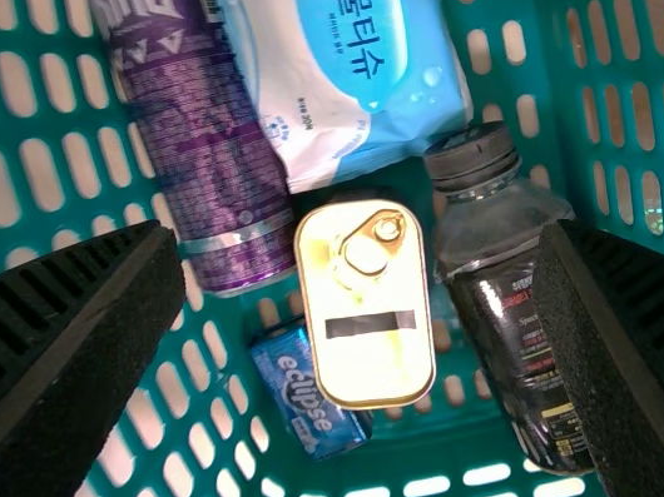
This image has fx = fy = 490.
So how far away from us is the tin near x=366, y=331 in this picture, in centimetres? Approximately 22.8 centimetres.
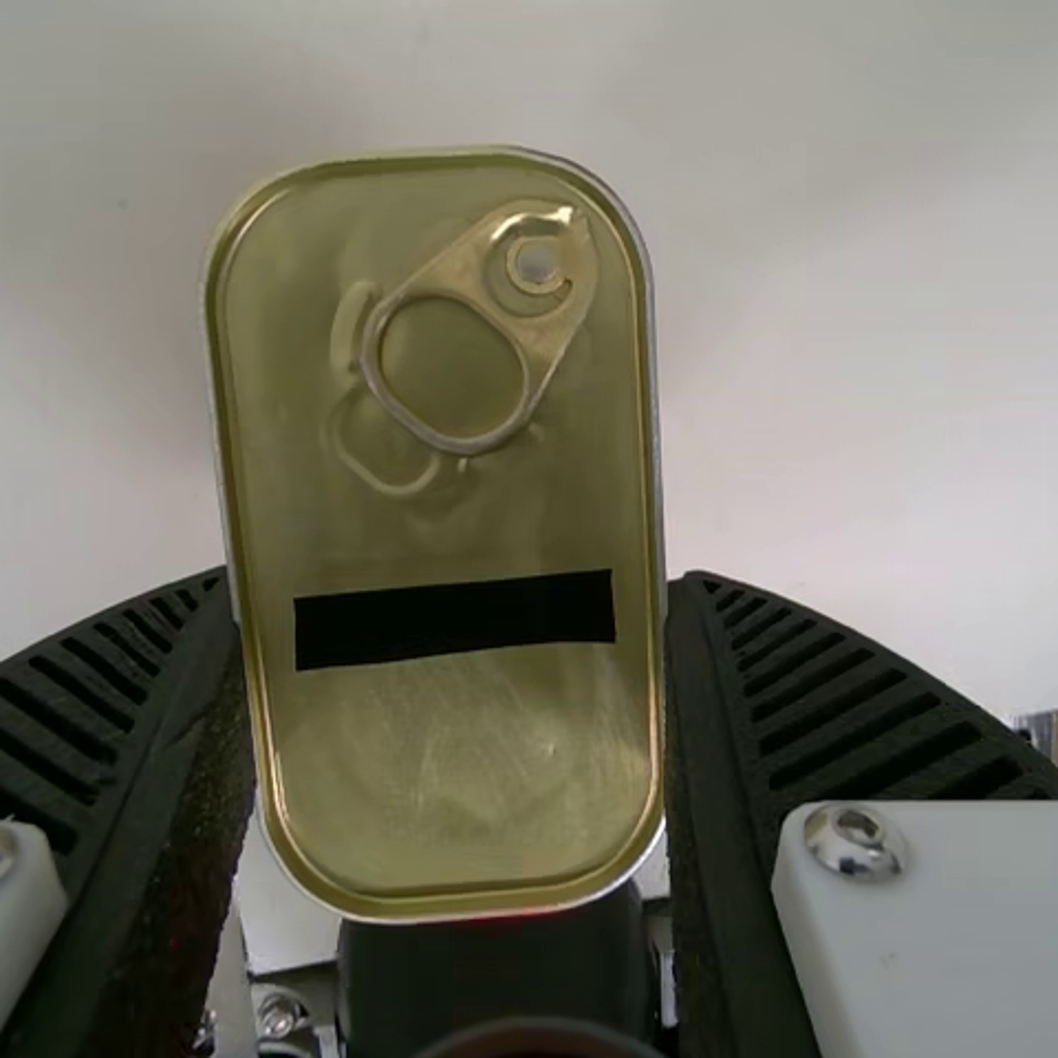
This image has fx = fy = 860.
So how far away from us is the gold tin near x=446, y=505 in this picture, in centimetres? Approximately 11.2 centimetres.
